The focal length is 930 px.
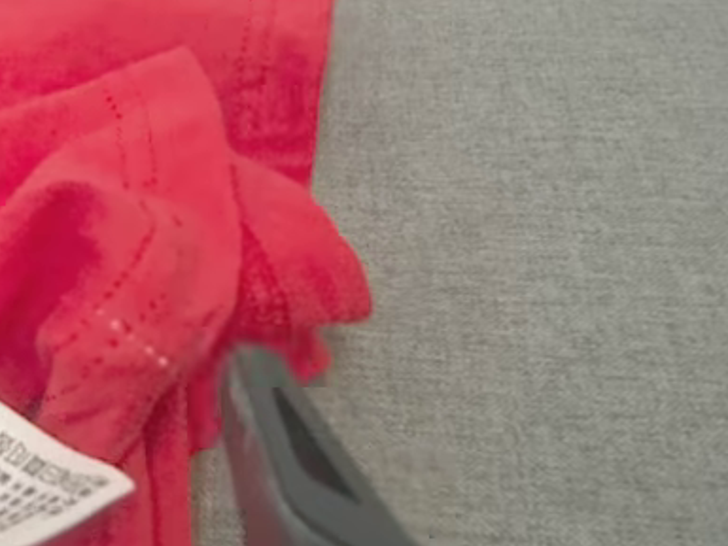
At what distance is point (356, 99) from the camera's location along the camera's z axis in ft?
0.77

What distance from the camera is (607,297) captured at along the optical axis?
0.622ft

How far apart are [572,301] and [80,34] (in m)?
0.12

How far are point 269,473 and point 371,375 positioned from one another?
0.08 m

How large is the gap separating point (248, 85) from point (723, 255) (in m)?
0.10

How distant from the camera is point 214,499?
145mm

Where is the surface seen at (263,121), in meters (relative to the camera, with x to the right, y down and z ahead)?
(-0.022, -0.033, 0.208)

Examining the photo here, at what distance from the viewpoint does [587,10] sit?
0.27 metres

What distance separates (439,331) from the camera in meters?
0.18

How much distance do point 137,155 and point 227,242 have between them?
2.6 cm

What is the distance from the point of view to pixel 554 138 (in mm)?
224

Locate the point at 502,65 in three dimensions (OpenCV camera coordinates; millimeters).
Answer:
(31, -49, 247)

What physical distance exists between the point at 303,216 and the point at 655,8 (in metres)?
0.15

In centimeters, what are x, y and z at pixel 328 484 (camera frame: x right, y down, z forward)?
(-0.3, 2.1, 9.4)

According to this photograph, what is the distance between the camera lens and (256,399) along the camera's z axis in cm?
10.1

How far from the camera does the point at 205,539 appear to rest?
0.456 feet

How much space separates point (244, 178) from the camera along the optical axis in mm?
165
